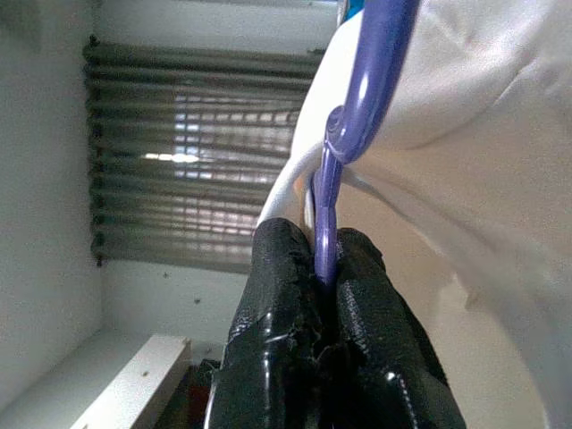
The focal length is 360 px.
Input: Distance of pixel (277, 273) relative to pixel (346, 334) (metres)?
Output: 0.016 metres
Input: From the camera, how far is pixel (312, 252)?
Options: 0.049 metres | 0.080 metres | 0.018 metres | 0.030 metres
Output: 0.080 metres
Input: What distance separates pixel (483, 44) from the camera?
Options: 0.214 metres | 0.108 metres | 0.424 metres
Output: 0.108 metres
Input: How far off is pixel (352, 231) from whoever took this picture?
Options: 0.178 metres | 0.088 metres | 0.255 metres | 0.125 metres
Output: 0.088 metres
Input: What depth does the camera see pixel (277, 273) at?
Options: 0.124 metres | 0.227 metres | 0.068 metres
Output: 0.068 metres
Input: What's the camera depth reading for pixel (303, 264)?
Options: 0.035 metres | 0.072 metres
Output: 0.072 metres
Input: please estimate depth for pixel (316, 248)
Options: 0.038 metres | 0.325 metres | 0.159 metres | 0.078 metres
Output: 0.078 metres
